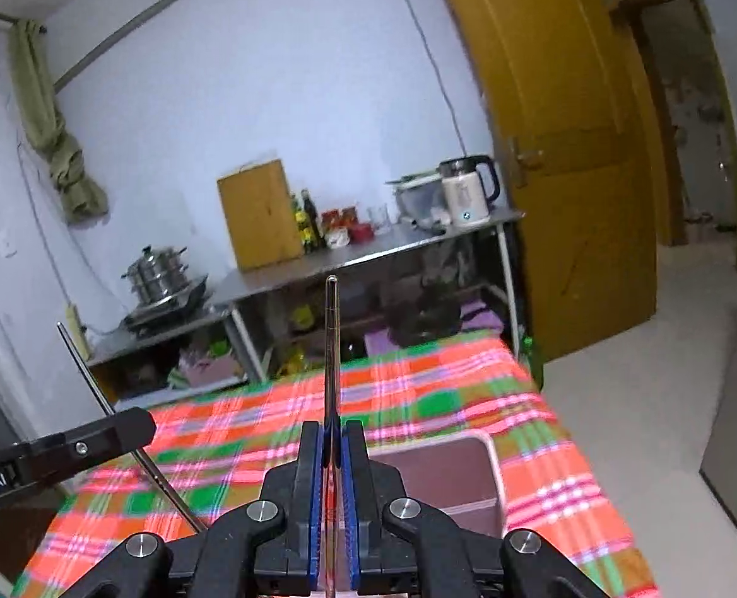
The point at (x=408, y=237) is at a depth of 1.40 metres.
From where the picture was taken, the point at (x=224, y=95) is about 1.48 metres away.
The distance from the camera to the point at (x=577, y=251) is 1.48 metres.
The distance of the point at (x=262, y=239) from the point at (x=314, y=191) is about 0.31 metres.
